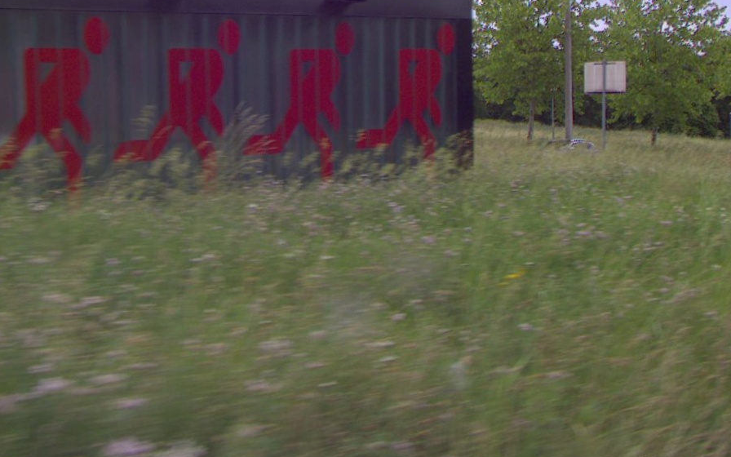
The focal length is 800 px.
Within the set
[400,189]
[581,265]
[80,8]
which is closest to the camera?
[581,265]

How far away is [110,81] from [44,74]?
0.78 m

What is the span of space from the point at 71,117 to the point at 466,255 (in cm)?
556

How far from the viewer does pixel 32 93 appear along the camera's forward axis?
29.1 ft

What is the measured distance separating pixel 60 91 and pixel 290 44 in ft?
10.2

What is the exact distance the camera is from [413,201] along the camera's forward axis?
24.1ft

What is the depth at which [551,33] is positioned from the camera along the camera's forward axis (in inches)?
1730

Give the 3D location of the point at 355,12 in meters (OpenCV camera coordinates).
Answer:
(-0.15, -2.89, 11.04)

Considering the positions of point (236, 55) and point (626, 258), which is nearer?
point (626, 258)

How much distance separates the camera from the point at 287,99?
10.6 m

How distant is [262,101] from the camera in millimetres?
10459

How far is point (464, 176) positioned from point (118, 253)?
5.10 metres

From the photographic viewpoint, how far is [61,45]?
9.00 meters

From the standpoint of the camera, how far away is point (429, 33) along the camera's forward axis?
1178cm

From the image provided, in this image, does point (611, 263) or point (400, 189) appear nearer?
point (611, 263)

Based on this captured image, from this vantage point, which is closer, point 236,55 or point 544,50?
point 236,55

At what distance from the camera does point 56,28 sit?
8811 millimetres

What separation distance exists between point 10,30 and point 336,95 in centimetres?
443

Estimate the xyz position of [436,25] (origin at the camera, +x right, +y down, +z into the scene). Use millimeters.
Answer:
(1022, -2858, 11757)

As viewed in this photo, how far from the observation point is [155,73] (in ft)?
31.8

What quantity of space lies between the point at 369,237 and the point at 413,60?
650 cm

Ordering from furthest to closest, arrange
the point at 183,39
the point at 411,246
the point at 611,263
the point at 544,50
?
the point at 544,50, the point at 183,39, the point at 611,263, the point at 411,246

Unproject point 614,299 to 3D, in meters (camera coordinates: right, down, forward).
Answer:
(1.47, 0.40, 5.06)
